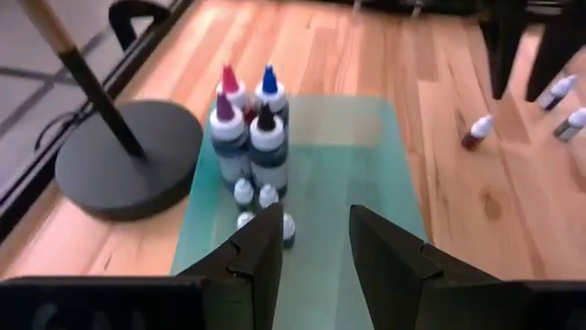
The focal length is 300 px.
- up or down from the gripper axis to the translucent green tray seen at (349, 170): down
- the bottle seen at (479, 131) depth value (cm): 33.3
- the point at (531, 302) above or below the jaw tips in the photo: below
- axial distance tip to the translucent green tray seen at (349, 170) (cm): 22.1
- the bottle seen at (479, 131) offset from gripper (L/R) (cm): 19.7 right
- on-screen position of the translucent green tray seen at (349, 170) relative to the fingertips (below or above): above
